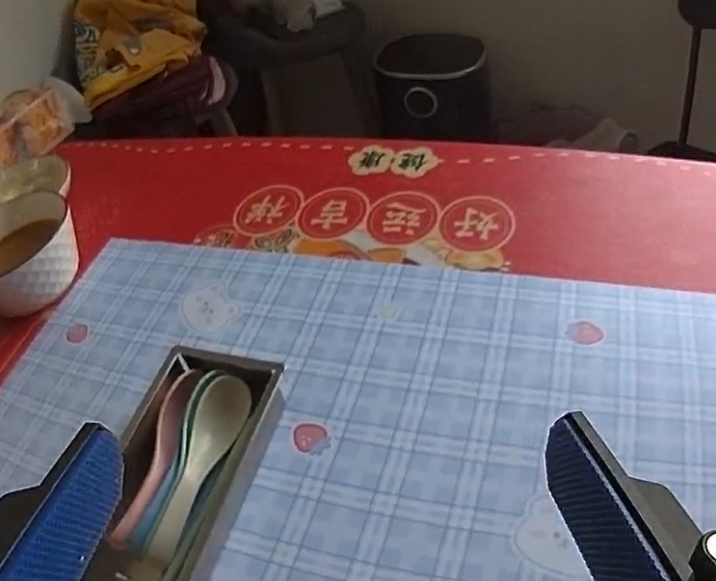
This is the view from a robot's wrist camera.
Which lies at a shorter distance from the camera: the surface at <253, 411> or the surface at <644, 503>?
surface at <644, 503>
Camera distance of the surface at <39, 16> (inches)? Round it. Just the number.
36
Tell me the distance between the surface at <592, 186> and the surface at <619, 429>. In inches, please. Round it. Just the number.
11
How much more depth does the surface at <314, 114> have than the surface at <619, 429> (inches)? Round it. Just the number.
41
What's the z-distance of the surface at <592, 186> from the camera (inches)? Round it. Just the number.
23
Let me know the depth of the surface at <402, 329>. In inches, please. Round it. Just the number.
19
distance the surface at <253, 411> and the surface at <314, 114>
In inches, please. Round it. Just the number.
44
